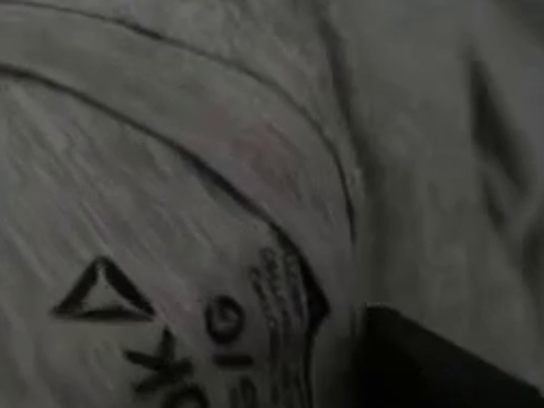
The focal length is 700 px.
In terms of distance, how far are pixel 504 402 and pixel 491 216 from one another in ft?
0.41

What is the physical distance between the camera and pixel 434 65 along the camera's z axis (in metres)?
0.19

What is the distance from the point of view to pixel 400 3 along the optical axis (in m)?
0.19

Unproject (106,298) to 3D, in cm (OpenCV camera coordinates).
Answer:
(-1.8, 1.1, 7.6)

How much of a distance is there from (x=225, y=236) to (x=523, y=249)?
0.424 ft

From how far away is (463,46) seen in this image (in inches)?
7.61

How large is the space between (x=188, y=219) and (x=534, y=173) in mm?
136

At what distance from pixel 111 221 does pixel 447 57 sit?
13.6cm

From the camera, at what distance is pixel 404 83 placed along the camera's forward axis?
0.19 metres

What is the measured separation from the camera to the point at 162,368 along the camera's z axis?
7.6cm

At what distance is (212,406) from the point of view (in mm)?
77

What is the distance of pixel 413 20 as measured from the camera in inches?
7.49

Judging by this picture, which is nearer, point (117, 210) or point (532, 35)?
point (117, 210)

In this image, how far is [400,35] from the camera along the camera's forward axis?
18.8 cm

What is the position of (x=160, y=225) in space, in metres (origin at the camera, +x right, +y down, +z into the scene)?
(-0.013, 0.003, 0.082)

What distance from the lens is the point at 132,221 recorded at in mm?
81

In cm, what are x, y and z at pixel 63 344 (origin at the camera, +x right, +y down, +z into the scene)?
(-2.3, 1.5, 7.4)

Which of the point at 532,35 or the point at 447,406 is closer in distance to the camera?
the point at 447,406
